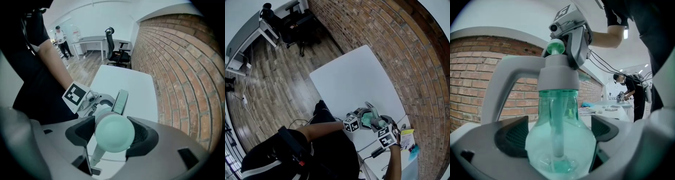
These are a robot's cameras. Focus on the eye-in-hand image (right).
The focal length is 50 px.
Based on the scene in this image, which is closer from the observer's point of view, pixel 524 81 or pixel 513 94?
pixel 513 94

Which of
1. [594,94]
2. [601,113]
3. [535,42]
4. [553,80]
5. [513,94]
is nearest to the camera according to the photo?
[553,80]

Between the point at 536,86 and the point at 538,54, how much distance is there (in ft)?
1.071

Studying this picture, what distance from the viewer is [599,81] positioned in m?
1.786

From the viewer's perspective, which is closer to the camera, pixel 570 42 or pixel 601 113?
pixel 570 42

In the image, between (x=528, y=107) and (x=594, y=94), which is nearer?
(x=528, y=107)

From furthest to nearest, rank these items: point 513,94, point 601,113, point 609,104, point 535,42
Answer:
point 609,104
point 601,113
point 535,42
point 513,94

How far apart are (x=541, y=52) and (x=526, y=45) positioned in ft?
0.527

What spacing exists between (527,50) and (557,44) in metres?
0.531

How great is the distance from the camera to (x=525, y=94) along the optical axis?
1.202ft

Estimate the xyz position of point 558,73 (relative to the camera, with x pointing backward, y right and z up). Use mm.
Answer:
(-59, -5, 18)

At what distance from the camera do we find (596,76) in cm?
127.9

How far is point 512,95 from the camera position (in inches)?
11.90

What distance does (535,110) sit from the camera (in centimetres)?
40.5

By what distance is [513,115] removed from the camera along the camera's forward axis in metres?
0.288

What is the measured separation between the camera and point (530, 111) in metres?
0.373

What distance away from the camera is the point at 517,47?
323 millimetres

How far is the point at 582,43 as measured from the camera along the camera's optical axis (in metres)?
0.061

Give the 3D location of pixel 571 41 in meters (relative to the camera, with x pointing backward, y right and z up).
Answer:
(-0.064, 0.013, 0.070)

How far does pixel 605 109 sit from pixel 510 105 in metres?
1.008

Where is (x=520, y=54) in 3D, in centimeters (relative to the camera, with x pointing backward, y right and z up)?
(-35.0, -35.2, 30.1)

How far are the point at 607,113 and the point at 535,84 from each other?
74.3 centimetres

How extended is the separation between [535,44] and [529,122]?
680mm
